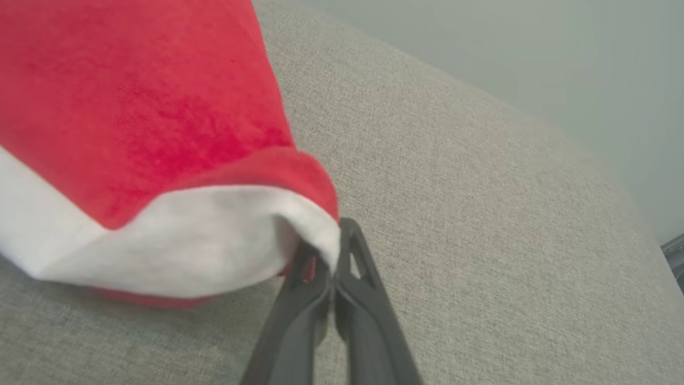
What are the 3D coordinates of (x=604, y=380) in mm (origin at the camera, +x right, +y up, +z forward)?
(120, -86, 172)

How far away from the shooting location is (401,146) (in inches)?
8.58

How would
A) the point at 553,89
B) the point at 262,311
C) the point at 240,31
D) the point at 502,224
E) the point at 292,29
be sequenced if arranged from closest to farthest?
the point at 262,311
the point at 240,31
the point at 502,224
the point at 292,29
the point at 553,89

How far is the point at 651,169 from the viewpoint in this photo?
0.69 metres

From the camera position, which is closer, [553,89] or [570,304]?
[570,304]

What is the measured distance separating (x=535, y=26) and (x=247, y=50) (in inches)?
22.17

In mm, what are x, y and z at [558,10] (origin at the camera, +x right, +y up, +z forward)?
(313, 264, 550)

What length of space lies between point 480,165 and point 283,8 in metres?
0.19

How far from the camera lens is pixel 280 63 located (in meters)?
0.22

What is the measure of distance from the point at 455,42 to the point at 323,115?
48.9 centimetres

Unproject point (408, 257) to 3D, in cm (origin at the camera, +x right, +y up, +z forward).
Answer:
(2.9, -2.9, 16.6)

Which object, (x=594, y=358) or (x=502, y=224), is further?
(x=502, y=224)

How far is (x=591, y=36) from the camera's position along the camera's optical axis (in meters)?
0.56

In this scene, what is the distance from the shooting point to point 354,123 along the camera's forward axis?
0.700 feet

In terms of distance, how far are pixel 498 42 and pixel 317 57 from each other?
459 millimetres

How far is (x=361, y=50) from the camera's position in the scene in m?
0.29

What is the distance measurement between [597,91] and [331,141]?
608 mm

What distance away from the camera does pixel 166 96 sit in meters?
0.13

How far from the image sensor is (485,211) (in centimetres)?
21.2

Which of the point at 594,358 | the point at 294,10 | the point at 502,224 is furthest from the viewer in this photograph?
the point at 294,10

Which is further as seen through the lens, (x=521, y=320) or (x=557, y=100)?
(x=557, y=100)

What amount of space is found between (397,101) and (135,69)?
166 millimetres

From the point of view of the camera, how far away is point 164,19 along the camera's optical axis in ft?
0.46
